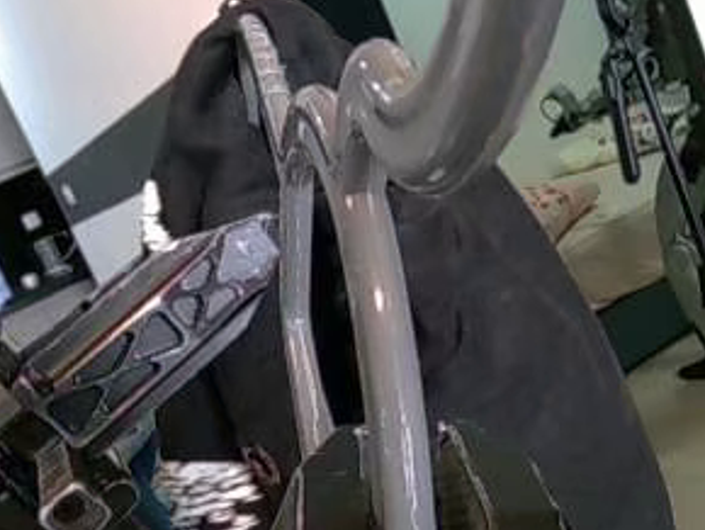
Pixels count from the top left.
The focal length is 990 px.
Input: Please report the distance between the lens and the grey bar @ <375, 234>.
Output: 0.090 metres
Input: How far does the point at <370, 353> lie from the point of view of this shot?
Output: 0.089 metres
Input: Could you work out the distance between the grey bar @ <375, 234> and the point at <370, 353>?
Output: 0.011 metres
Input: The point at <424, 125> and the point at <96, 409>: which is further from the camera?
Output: The point at <96, 409>
